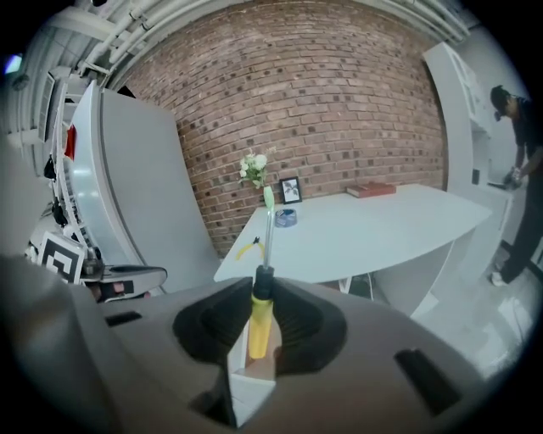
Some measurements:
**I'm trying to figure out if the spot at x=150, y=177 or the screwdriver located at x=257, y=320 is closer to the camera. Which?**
The screwdriver located at x=257, y=320

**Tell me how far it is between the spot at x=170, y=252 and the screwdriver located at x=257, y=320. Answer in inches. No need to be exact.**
24 inches

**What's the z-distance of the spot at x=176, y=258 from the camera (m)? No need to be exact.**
0.54 metres

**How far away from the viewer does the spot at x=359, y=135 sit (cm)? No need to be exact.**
61 centimetres

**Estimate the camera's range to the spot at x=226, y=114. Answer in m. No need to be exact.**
0.63 metres

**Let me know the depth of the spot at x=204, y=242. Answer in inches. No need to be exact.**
31 inches

